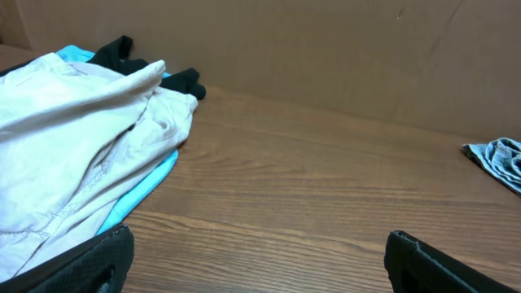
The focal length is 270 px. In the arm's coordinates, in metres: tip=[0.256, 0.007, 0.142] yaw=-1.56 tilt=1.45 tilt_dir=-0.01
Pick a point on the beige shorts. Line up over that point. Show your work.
Beige shorts: at (74, 138)
Going straight down, the gripper lands: below the picture
Gap right in the picture ≈ -0.177 m
Gap up in the picture ≈ 0.171 m
Picture right, in the arm's axes = (cos(yaw), sin(yaw)) = (cos(-1.56), sin(-1.56)) = (0.011, -1.000)
Picture up, in the arm's axes = (-sin(yaw), cos(yaw)) = (1.000, 0.011)
Move = gap right * picture right + gap up * picture up = -0.177 * (0.011, -1.000) + 0.171 * (1.000, 0.011) = (0.169, 0.179) m
Target = tip + move = (0.256, 0.007) + (0.169, 0.179) = (0.425, 0.186) m
Length of the move = sqrt(0.169^2 + 0.179^2) = 0.246 m
Lined up to begin with (within 0.02 m)? 0.246 >= 0.02, so no
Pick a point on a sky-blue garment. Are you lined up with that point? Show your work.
Sky-blue garment: at (142, 187)
Going straight down, the gripper lands: below the picture
Gap right in the picture ≈ -0.104 m
Gap up in the picture ≈ 0.161 m
Picture right, in the arm's axes = (cos(yaw), sin(yaw)) = (cos(-1.56), sin(-1.56)) = (0.011, -1.000)
Picture up, in the arm's axes = (-sin(yaw), cos(yaw)) = (1.000, 0.011)
Move = gap right * picture right + gap up * picture up = -0.104 * (0.011, -1.000) + 0.161 * (1.000, 0.011) = (0.160, 0.106) m
Target = tip + move = (0.256, 0.007) + (0.160, 0.106) = (0.416, 0.113) m
Length of the move = sqrt(0.160^2 + 0.106^2) = 0.192 m
Lined up (within 0.02 m)? 0.192 >= 0.02, so no
